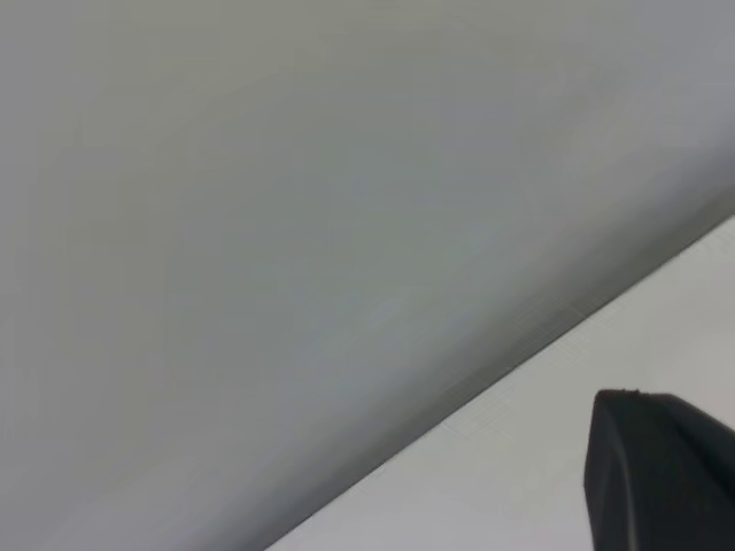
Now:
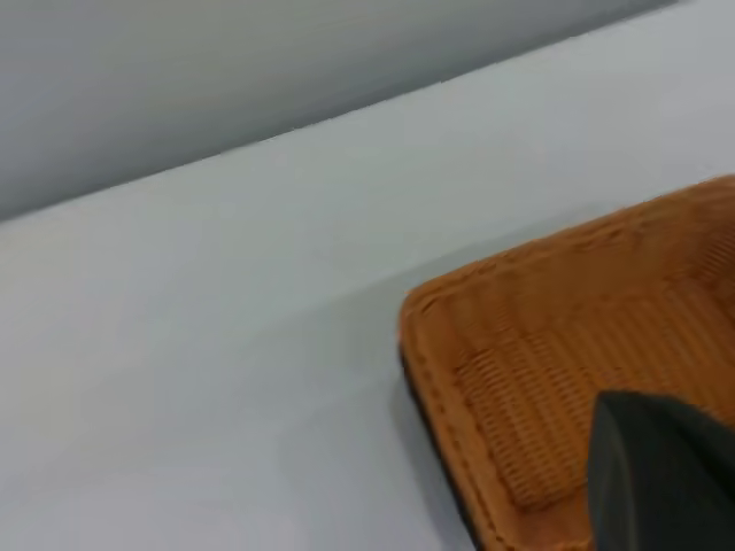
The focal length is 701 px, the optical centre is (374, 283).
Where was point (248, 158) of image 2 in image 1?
[425, 450]
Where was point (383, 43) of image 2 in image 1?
[531, 284]
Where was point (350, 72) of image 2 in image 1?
[505, 323]
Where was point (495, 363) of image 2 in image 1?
out of view
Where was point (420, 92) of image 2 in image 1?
[588, 320]
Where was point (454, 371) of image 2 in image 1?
out of view
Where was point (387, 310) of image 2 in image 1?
out of view
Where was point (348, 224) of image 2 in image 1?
[563, 508]
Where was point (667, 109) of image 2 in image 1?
out of view
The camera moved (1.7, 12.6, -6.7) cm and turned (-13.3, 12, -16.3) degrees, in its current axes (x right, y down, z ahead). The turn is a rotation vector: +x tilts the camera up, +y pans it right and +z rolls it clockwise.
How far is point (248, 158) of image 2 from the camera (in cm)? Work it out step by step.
In image 1: (425, 450)
Lens distortion: small
Corrected for the turn = (425, 450) rotated by (13.3, -12, 16.3) degrees = (254, 273)
Parallax in y = 273 - 158 = 115 px
Pixels from centre = 273 - 283 = -10 px
Depth = (focal length · move down - pixels from centre · move ahead) / parallax = (701 · 12.6 - (-10) · (-6.7)) / 115 = (8832.6 - 67) / 115 = 8765.6 / 115 = 76.2 cm
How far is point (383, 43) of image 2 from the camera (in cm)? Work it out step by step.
In image 1: (531, 284)
Lens distortion: small
Corrected for the turn = (531, 284) rotated by (13.3, -12, 16.3) degrees = (401, 146)
Parallax in y = 146 - 43 = 103 px
Pixels from centre = 146 - 283 = -137 px
Depth = (focal length · move down - pixels from centre · move ahead) / parallax = (701 · 12.6 - (-137) · (-6.7)) / 103 = (8832.6 - 917.9) / 103 = 7914.7 / 103 = 76.8 cm
